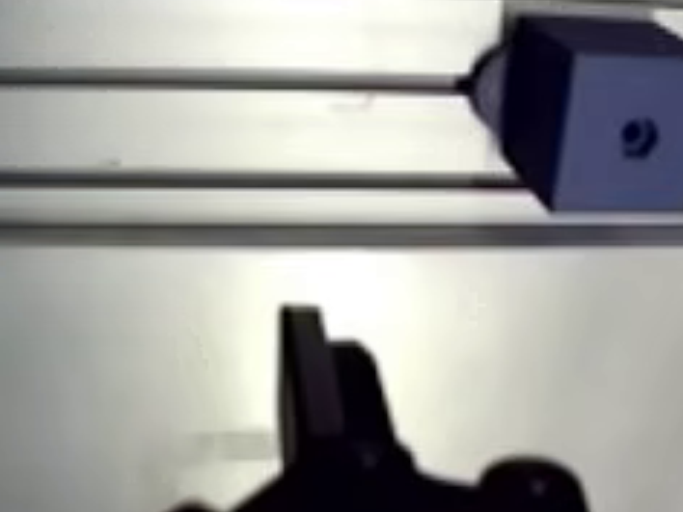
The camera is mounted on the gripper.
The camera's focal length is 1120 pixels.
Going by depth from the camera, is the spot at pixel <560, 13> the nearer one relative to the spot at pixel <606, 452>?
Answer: yep
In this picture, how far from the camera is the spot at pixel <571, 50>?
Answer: That's 463 millimetres.
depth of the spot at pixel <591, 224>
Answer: Depth: 578 millimetres.
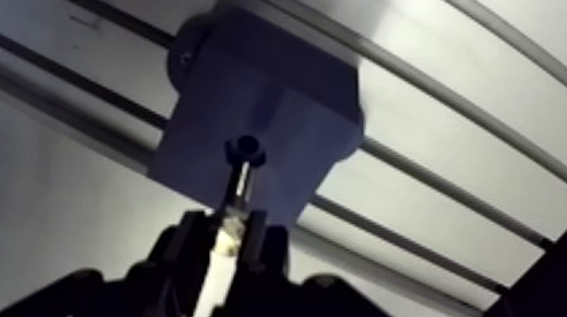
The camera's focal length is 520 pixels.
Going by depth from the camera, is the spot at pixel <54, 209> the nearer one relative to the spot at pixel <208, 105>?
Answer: nope
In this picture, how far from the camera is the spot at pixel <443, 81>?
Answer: That's 274 millimetres.
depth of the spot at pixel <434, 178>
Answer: Depth: 313 millimetres.
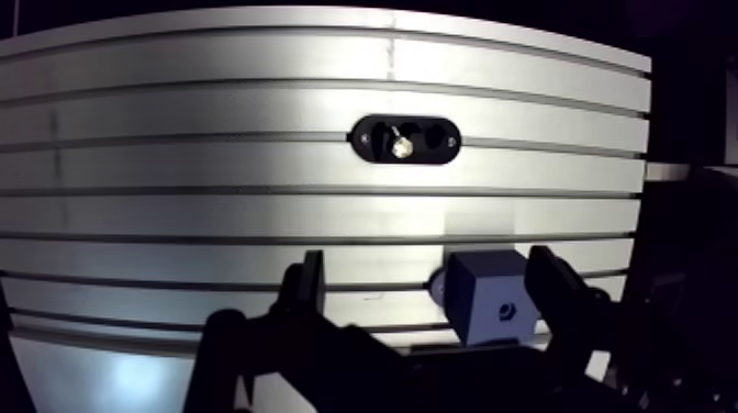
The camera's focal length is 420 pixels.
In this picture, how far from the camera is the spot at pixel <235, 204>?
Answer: That's 390 millimetres.
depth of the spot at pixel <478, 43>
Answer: Depth: 381 millimetres.
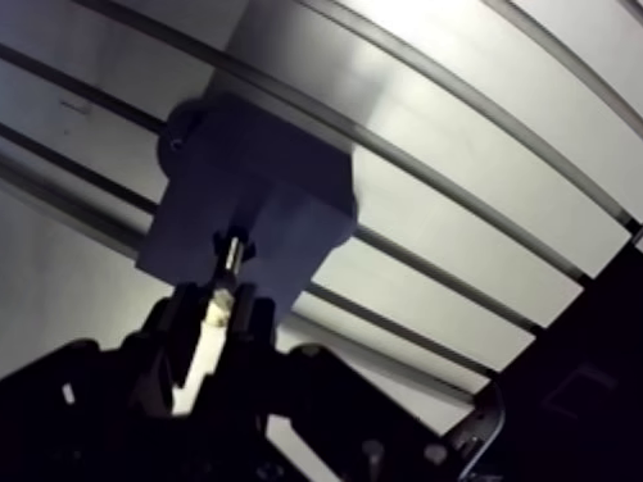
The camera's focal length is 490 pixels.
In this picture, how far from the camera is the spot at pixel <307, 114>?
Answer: That's 250 millimetres.
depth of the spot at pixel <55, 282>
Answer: Depth: 303 millimetres.
